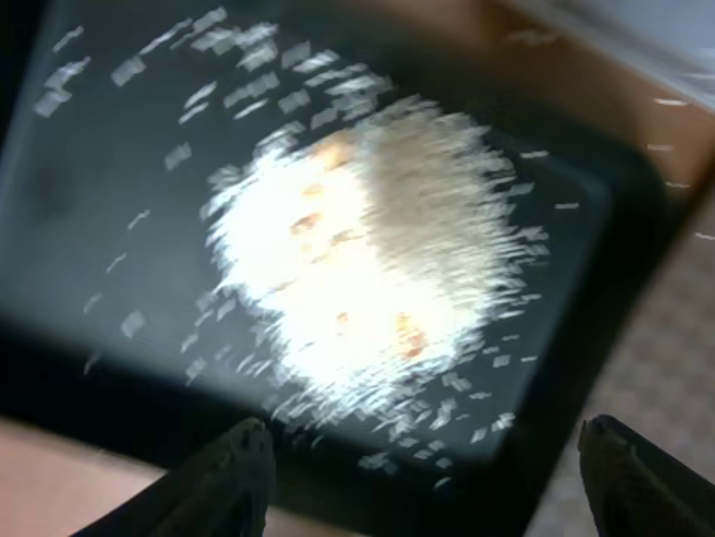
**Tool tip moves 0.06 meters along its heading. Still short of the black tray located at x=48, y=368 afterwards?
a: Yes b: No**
a

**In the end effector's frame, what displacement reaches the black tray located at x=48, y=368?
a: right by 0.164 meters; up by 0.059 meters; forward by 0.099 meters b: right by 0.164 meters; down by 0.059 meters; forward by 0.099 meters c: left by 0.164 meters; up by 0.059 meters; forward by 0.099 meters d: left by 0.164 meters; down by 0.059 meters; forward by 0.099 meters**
d

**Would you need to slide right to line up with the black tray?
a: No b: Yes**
a

